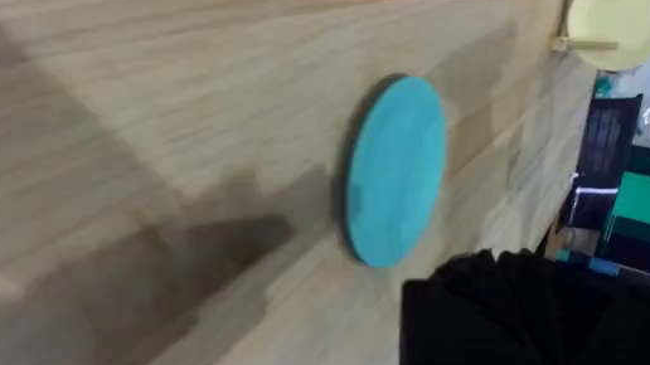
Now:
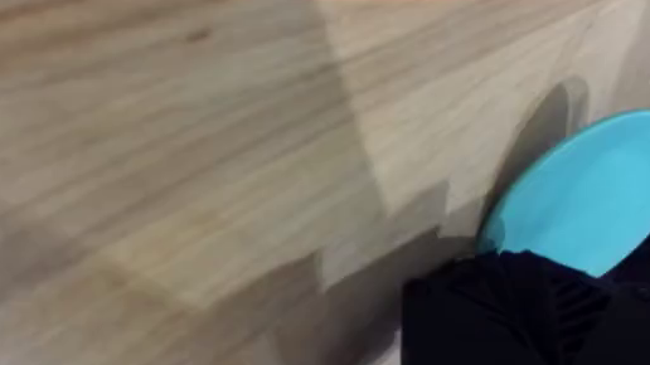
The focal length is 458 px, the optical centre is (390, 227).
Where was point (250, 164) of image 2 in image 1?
[140, 32]
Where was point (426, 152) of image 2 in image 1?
[287, 74]
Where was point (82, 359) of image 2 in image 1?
[19, 145]
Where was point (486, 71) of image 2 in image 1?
[328, 22]
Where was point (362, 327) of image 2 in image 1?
[255, 224]
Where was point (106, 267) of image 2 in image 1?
[37, 74]
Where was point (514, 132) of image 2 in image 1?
[368, 86]
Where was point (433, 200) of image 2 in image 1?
[303, 122]
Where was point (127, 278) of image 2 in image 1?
[53, 89]
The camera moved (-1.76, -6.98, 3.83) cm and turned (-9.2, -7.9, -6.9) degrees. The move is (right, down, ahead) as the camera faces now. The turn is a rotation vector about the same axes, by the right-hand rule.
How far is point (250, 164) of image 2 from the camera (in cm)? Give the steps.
Match in image 1: (140, 32)
Lens distortion: small
With the camera's turn undone = (140, 32) rotated by (9.2, 7.9, 6.9) degrees = (228, -73)
Parallax in y = -73 - 164 = -237 px
Pixels from centre = -73 - 227 = -300 px
Depth = (focal length * move down - pixels from centre * move ahead) / parallax = (458 * (-6.98) - (-300) * 3.83) / (-237) = (-3196.84 - (-1149)) / (-237) = -2047.84 / (-237) = 8.6 cm
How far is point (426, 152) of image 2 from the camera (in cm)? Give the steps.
Match in image 1: (287, 74)
Lens distortion: small
With the camera's turn undone = (287, 74) rotated by (9.2, 7.9, 6.9) degrees = (371, -18)
Parallax in y = -18 - 152 = -170 px
Pixels from centre = -18 - 227 = -245 px
Depth = (focal length * move down - pixels from centre * move ahead) / parallax = (458 * (-6.98) - (-245) * 3.83) / (-170) = (-3196.84 - (-938.35)) / (-170) = -2258.49 / (-170) = 13.3 cm
